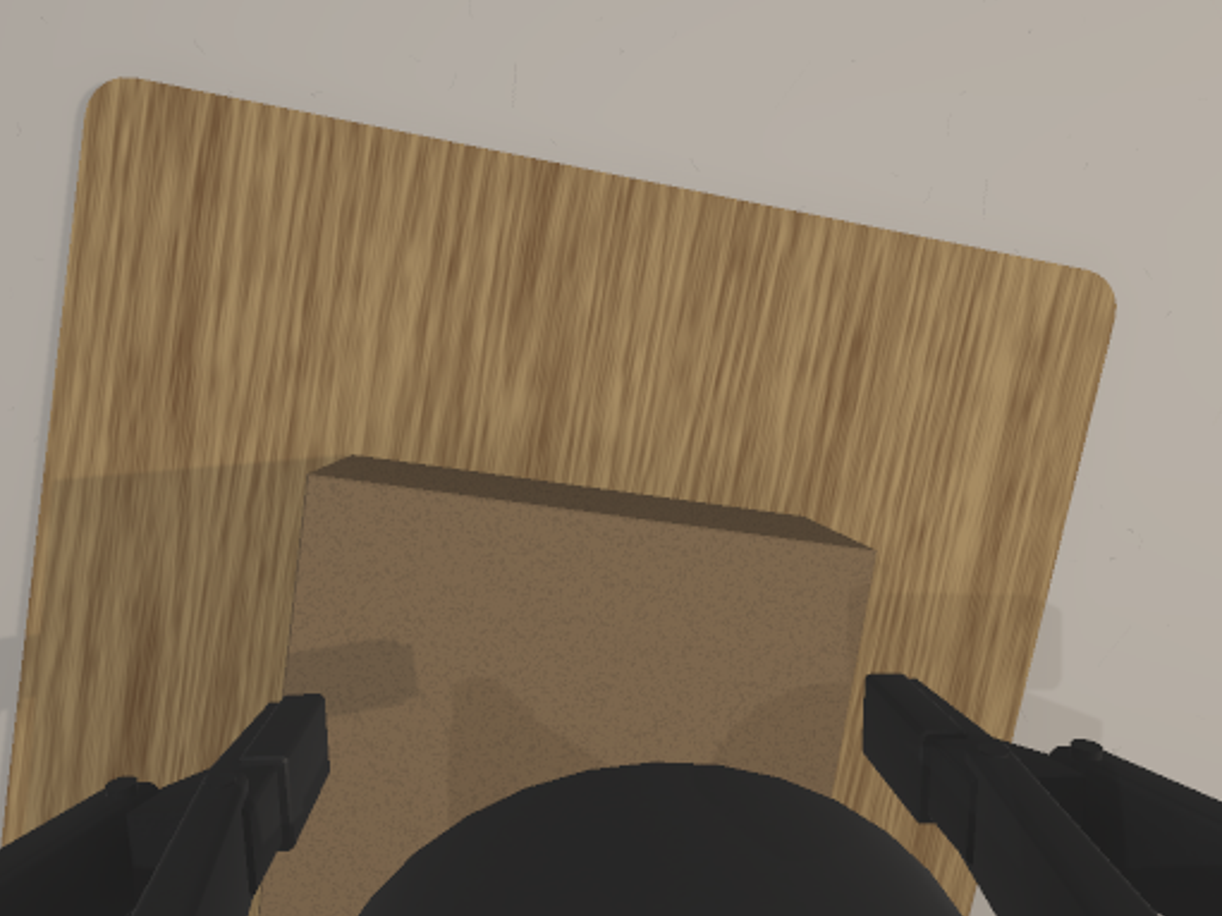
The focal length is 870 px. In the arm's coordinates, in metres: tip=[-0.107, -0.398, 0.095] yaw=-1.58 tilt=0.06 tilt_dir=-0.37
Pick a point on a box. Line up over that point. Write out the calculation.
Box: at (539, 661)
Spot straight below the gripper: (575, 625)
Error right in the picture ≈ -0.010 m
Error up in the picture ≈ -0.010 m
Picture right, in the arm's axes = (cos(yaw), sin(yaw)) = (cos(-1.58), sin(-1.58)) = (-0.009, -1.000)
Picture up, in the arm's axes = (-sin(yaw), cos(yaw)) = (1.000, -0.009)
Move = error right × picture right + error up × picture up = -0.010 × (-0.009, -1.000) + (-0.010) × (1.000, -0.009) = (-0.010, 0.010) m
New position = tip + move = (-0.107, -0.398) + (-0.010, 0.010) = (-0.117, -0.388) m
Distance to move = √((-0.010)² + 0.010²) = 0.014 m
Lined up already (within 0.02 m)? 0.014 < 0.02, so yes
